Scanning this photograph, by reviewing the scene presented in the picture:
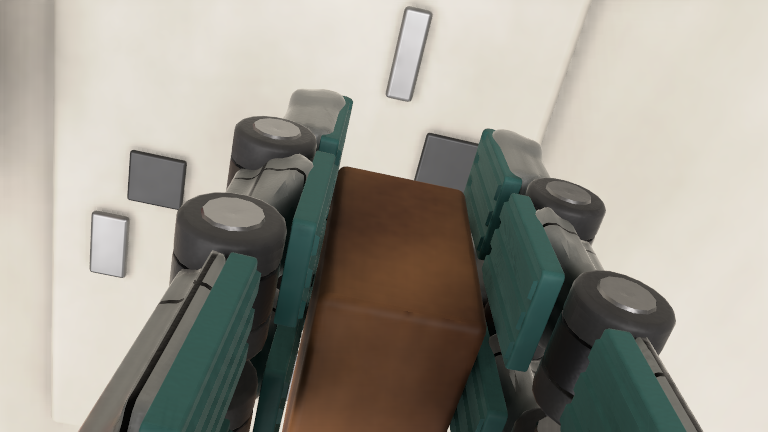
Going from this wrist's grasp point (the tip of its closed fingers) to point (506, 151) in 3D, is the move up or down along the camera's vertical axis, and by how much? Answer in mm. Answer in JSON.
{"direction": "up", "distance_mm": 20}

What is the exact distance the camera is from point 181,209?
0.094m

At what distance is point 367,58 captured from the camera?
30.0cm

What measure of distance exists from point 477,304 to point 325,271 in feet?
0.091

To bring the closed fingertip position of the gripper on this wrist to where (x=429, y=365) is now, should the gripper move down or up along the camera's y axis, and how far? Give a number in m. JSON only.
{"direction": "down", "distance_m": 0.020}

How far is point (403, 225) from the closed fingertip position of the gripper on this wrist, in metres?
0.008

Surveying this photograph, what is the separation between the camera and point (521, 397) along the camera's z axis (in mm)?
123

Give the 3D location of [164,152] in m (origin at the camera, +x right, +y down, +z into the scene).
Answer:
(-0.101, -0.029, 0.321)

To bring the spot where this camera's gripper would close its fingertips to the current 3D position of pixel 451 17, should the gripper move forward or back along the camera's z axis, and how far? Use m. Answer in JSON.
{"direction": "forward", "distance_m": 0.142}

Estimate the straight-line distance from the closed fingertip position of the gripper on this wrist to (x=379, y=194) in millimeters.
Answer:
12

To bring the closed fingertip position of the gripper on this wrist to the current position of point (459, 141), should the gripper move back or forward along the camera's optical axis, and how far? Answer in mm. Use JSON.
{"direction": "forward", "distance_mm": 165}

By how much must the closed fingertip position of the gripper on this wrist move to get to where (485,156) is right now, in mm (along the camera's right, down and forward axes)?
(19, -19, 0)

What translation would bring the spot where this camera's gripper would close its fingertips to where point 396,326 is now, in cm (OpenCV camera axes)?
(0.0, 1.3, -2.9)

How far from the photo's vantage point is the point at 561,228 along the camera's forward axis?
4.64 inches

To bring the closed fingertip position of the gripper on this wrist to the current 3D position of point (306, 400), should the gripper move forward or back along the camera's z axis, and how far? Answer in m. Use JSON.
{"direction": "back", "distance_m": 0.020}

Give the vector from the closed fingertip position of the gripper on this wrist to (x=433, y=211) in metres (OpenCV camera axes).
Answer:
(0.008, -0.007, 0.001)

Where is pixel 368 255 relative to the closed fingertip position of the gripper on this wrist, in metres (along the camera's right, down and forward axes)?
(-0.005, 0.001, -0.019)

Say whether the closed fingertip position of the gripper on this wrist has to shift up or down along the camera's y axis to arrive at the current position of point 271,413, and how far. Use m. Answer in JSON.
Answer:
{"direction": "down", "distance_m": 0.026}

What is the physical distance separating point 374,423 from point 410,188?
0.170 ft

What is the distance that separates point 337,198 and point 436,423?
0.049m
